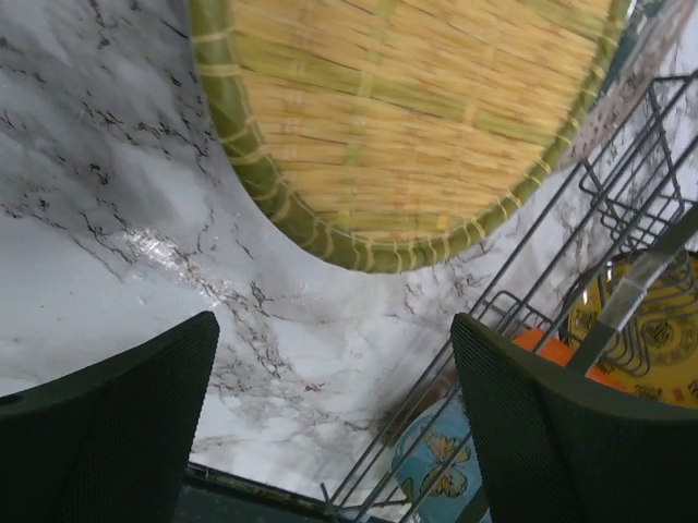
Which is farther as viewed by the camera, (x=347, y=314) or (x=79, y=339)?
(x=347, y=314)

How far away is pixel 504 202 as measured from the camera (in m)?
0.19

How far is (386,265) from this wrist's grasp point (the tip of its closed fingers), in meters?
0.03

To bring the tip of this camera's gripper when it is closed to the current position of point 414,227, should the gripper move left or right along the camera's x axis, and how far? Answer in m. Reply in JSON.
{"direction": "right", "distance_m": 0.032}

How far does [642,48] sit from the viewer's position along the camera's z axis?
281mm

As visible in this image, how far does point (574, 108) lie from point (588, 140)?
0.13 metres

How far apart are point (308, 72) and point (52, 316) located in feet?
0.45

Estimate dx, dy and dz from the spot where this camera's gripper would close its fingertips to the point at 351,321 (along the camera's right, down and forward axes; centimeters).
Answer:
(0.6, 1.5, 11.1)

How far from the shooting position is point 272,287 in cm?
21.6

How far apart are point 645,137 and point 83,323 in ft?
1.29

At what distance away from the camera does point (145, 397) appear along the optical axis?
0.10 meters

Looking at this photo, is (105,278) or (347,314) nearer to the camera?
(105,278)

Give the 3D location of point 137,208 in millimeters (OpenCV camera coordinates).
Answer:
(-83, -22, 164)

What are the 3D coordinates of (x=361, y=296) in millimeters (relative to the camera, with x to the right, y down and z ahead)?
(6, 18, 254)

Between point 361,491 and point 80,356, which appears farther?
point 361,491

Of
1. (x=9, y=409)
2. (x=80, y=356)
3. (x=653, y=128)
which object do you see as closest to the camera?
(x=9, y=409)

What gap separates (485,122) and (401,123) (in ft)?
0.15

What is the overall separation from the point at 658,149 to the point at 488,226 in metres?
0.28

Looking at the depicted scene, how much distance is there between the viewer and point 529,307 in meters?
0.36

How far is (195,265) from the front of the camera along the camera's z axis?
188 millimetres

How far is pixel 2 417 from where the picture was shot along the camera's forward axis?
6.0cm

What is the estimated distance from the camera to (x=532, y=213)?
0.31m

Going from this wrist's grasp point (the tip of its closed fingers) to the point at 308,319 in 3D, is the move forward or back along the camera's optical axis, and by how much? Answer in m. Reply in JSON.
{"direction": "forward", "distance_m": 0.091}

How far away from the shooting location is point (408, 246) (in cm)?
17.2

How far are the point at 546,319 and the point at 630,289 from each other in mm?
194

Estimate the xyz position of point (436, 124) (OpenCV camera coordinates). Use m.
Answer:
(0.032, -0.054, 0.162)

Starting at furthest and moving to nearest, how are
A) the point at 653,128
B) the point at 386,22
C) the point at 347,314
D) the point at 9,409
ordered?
the point at 653,128
the point at 347,314
the point at 386,22
the point at 9,409
